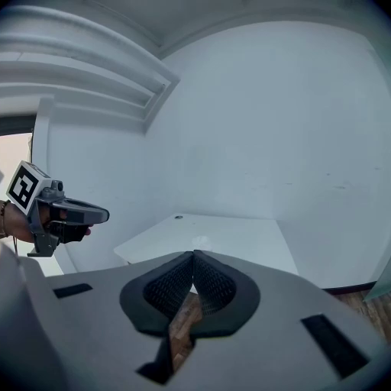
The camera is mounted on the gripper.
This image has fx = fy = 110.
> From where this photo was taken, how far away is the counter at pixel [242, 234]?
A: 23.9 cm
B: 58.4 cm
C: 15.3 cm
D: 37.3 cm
B: 58.4 cm
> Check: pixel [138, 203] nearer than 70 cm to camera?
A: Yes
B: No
B: No
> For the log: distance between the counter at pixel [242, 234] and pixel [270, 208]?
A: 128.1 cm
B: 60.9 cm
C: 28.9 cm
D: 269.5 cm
C: 28.9 cm
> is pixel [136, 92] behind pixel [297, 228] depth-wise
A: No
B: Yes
B: Yes
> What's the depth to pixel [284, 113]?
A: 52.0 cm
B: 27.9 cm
A: 52.0 cm
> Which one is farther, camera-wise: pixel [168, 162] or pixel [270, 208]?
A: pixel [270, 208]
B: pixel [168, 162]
B: pixel [168, 162]
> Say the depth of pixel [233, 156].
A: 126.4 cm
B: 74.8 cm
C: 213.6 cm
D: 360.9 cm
B: 74.8 cm
